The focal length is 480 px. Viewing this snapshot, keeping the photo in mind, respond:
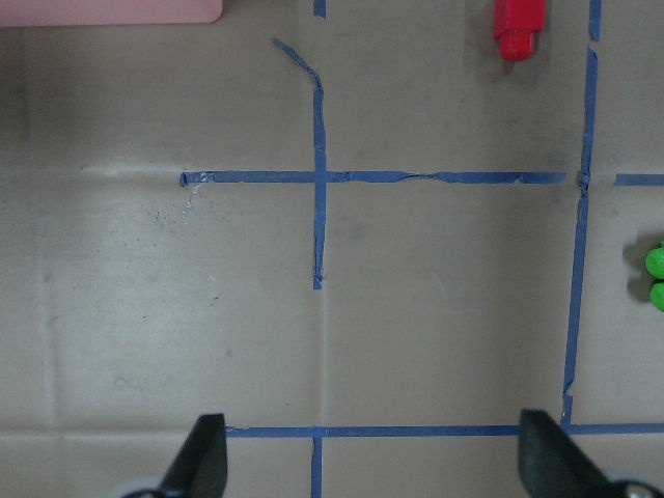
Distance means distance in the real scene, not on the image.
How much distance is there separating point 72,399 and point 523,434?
0.437 meters

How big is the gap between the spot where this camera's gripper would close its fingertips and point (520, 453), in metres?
0.047

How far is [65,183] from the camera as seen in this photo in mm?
420

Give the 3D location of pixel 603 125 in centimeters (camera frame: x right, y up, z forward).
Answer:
(23.9, 11.1, 42.6)

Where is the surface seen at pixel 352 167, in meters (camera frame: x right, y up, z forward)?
(0.017, 0.073, 0.426)

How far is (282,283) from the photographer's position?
0.439m

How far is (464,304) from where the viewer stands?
1.465 feet

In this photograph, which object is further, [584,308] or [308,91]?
[584,308]

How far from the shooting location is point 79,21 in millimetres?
400

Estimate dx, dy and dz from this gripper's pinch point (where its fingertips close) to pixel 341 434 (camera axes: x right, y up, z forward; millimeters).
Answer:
(-4, -118, 301)

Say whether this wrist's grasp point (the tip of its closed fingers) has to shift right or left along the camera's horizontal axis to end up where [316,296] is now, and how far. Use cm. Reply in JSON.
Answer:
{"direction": "left", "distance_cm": 2.7}

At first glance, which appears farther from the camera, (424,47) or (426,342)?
(426,342)

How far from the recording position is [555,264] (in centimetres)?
44.3

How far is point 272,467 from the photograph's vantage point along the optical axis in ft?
1.522

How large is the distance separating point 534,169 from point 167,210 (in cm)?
32.9

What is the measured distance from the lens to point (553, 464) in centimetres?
12.1

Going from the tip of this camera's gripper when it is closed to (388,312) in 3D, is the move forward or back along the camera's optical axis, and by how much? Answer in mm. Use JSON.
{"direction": "forward", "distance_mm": 285}

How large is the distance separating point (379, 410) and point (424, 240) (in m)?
0.168

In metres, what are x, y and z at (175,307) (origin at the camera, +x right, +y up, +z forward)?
(-0.144, -0.052, 0.439)

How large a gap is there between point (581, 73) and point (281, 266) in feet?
1.029

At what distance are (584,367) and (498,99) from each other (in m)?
0.265

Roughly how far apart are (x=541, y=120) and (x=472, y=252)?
130 millimetres

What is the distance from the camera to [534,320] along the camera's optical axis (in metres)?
0.450

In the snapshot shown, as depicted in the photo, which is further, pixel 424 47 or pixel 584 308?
pixel 584 308

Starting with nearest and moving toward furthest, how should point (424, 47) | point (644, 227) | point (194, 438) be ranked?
point (194, 438)
point (424, 47)
point (644, 227)

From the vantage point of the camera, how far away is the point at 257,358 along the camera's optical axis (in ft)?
1.471

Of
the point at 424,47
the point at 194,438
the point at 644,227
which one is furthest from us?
the point at 644,227
